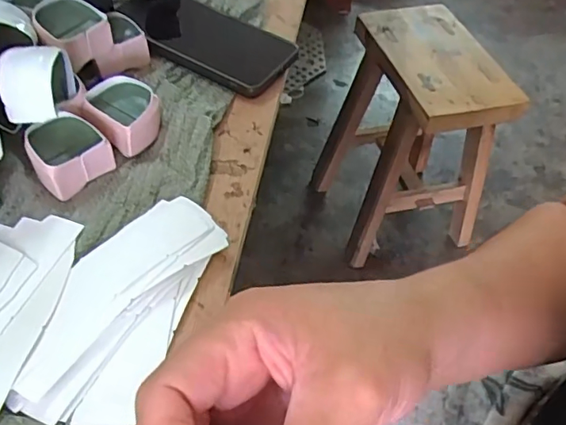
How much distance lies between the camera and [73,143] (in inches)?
13.95

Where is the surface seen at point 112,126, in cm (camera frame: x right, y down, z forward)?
(-11.8, -6.0, 36.4)

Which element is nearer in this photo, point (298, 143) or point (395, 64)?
point (395, 64)

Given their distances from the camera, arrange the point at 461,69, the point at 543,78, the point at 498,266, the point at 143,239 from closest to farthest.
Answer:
the point at 498,266 < the point at 143,239 < the point at 461,69 < the point at 543,78

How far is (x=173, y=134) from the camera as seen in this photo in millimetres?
377

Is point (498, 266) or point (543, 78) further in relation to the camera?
point (543, 78)

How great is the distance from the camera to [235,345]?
0.569ft

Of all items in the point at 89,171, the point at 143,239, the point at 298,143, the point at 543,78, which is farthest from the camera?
the point at 543,78

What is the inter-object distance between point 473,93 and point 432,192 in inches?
10.07

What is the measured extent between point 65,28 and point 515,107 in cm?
73.5

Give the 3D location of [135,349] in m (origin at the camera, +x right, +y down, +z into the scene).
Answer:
(-0.078, 0.073, 0.280)

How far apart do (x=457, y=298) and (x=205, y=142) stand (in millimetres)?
218

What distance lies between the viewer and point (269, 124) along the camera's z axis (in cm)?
40.9

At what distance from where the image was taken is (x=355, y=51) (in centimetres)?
169.0

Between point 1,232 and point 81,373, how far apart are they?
11.4 cm

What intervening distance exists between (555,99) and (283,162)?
883mm

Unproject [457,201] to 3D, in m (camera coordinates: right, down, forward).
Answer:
(0.375, -0.025, 1.133)

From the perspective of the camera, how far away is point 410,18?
3.404 ft

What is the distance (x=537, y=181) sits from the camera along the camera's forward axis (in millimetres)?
1391

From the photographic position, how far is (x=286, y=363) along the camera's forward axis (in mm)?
176

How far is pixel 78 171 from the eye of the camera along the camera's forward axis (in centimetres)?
34.4

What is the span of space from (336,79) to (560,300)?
144.2 centimetres

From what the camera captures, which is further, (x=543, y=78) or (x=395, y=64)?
(x=543, y=78)
